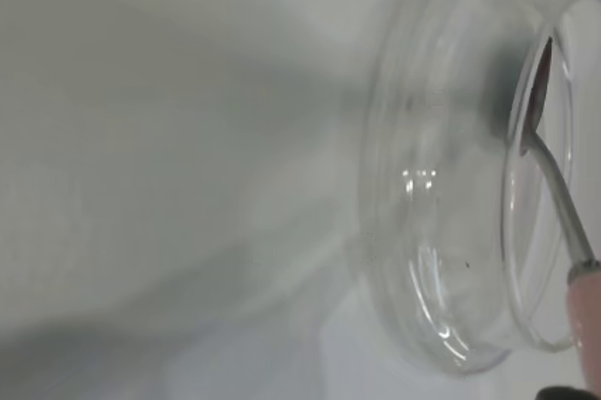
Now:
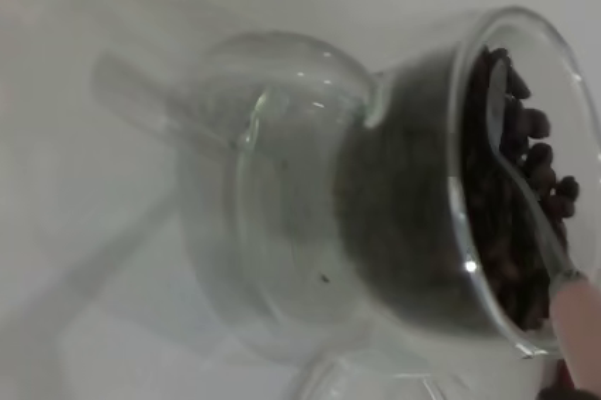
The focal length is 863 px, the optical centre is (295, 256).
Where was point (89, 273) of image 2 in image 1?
out of view
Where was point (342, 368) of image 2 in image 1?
out of view
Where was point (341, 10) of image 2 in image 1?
out of view
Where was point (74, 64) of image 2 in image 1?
out of view
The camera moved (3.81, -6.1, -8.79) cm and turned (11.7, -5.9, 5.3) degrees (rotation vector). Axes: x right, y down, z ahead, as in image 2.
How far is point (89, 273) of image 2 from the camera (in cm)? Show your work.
Same point in image 1: out of view, so can't triangulate
Depth by eye ≈ 21.2 cm
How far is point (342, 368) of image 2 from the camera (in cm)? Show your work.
Same point in image 1: out of view, so can't triangulate
Depth by eye ≈ 27.7 cm
